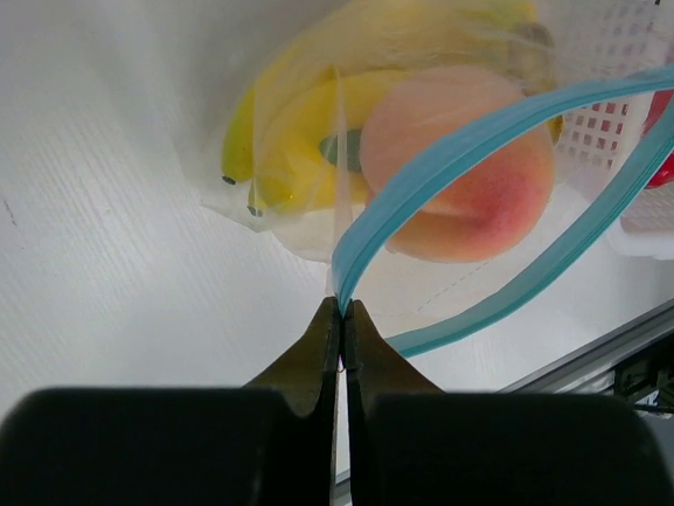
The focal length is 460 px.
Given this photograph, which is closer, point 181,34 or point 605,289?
point 181,34

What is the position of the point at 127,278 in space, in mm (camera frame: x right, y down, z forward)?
(-128, 16, 282)

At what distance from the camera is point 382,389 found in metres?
0.08

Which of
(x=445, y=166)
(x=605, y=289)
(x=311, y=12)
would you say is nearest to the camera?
(x=445, y=166)

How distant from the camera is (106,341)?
11.55 inches

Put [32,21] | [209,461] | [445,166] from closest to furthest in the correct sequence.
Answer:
[209,461] < [445,166] < [32,21]

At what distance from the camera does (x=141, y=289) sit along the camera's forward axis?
11.32 inches

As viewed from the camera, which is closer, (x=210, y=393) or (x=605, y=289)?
(x=210, y=393)

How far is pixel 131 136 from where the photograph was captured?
251mm

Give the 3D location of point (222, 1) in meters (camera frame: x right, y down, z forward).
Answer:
(-0.060, -0.133, 0.240)

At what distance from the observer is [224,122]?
0.868 feet

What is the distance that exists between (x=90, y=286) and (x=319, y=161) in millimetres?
169

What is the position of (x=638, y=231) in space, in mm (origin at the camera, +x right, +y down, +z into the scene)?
(190, -13, 278)

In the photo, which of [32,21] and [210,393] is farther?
[32,21]

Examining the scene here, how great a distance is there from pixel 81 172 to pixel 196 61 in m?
0.09

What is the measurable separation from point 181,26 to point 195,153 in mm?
67

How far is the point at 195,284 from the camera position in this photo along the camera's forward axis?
298 millimetres

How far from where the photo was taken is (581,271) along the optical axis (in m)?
0.42

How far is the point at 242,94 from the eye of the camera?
10.29 inches

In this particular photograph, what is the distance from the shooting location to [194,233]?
0.28 meters

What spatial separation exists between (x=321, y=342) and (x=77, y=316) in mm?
237

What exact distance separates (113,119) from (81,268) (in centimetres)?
8.9

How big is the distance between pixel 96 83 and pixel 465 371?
0.36m
